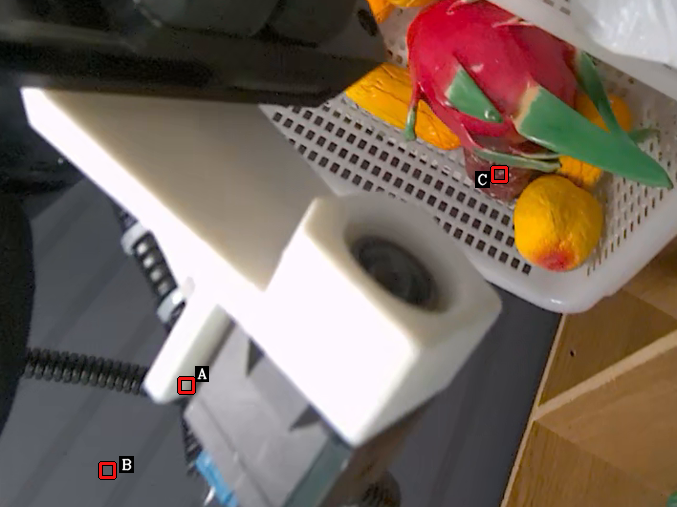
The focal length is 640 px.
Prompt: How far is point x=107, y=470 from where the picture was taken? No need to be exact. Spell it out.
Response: Fifty-eight centimetres.

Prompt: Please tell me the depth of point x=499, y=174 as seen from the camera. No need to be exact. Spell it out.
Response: Forty-seven centimetres.

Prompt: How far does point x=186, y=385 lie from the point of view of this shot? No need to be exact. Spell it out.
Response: Thirteen centimetres.

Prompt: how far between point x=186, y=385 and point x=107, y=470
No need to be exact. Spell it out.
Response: Forty-nine centimetres.

